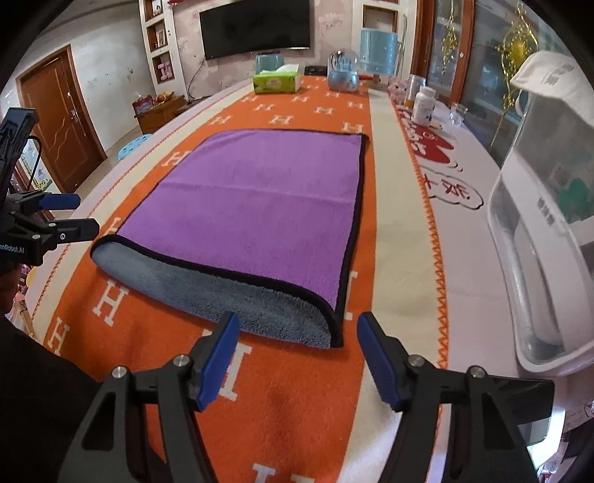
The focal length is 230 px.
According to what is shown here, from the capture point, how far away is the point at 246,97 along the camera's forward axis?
558mm

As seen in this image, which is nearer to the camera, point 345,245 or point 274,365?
point 274,365

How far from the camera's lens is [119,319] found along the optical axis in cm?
17.2

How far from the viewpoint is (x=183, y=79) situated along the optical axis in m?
1.76

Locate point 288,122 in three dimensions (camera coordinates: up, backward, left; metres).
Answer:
(0.271, -0.406, 0.020)

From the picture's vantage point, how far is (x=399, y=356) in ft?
0.25

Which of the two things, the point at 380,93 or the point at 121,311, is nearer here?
the point at 121,311

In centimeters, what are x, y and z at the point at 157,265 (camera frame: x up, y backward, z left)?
(-1.0, -19.6, 14.0)

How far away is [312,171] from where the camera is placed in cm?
28.6

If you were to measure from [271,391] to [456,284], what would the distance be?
0.652 feet

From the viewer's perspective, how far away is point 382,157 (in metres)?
0.32

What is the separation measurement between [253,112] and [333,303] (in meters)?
0.49

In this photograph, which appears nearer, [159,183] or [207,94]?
[159,183]

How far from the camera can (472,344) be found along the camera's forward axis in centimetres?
15.2

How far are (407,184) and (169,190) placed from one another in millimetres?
336

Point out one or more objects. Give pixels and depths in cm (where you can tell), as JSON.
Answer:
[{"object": "white pill bottle", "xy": [423, 106], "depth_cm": 39.0}, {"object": "tall blue ribbed container", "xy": [379, 51]}, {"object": "dark television", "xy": [256, 27]}, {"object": "large white appliance", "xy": [538, 230]}]

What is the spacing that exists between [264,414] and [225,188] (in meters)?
0.25

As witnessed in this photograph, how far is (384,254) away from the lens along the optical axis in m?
0.21
